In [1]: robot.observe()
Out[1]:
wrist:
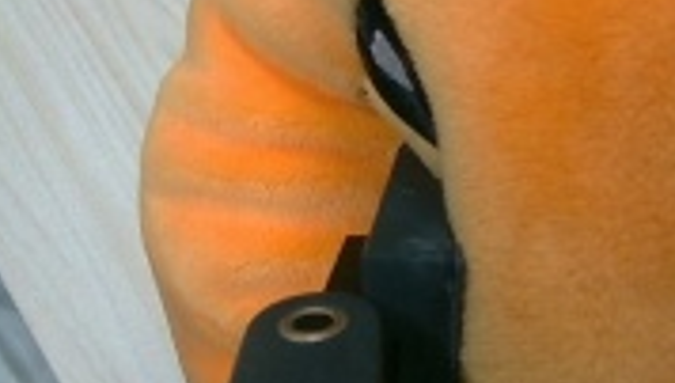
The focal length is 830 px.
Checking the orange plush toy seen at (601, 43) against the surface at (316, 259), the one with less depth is the orange plush toy seen at (601, 43).
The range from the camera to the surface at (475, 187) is 72 mm.
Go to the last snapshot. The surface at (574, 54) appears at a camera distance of 68 mm.
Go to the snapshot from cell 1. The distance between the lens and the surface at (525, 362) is 70 mm.
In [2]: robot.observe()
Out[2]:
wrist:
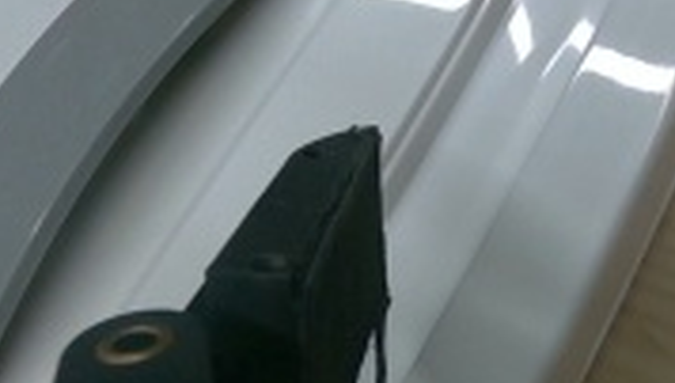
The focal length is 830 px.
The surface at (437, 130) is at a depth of 151 mm.
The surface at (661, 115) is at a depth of 129 mm.
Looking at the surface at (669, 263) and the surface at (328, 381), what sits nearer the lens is the surface at (328, 381).
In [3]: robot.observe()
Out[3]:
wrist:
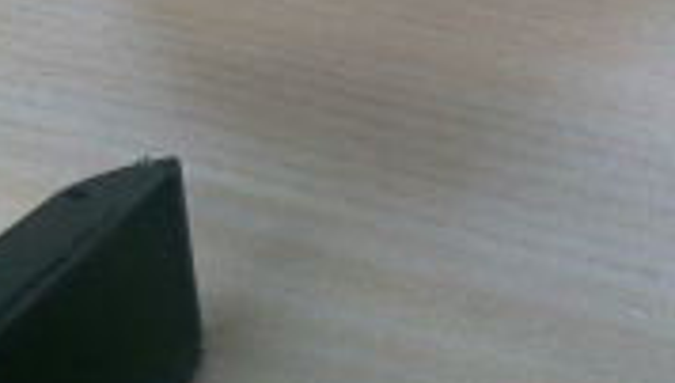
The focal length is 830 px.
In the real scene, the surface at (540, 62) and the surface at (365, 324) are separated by 43 mm, point to point.
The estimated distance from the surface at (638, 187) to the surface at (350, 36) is 46 mm.
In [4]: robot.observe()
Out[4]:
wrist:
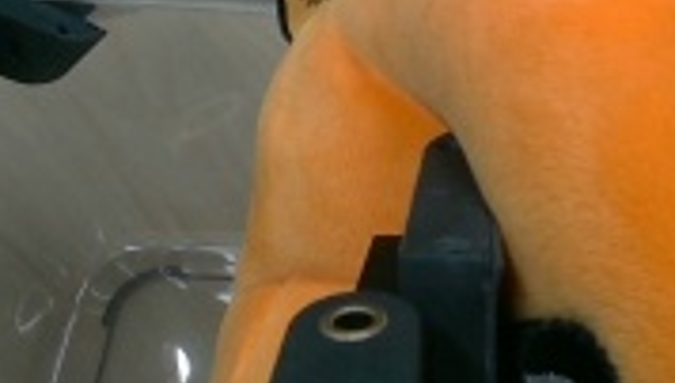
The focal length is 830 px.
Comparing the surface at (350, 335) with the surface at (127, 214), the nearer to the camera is the surface at (350, 335).
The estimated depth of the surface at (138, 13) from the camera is 230 mm.
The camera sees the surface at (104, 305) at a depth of 321 mm.
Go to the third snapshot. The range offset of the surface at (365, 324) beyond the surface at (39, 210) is 25 mm.
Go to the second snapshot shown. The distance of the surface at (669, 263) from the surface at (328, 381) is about 182 mm.
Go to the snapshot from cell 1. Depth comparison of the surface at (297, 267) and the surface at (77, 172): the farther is the surface at (77, 172).
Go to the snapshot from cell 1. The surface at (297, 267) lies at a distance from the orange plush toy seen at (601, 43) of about 50 mm.
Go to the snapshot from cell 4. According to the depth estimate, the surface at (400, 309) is 73 mm from the camera.
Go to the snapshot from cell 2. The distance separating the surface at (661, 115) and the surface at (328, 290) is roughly 78 mm.
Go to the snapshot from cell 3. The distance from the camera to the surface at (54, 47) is 128 mm.
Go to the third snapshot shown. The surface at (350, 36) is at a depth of 120 mm.
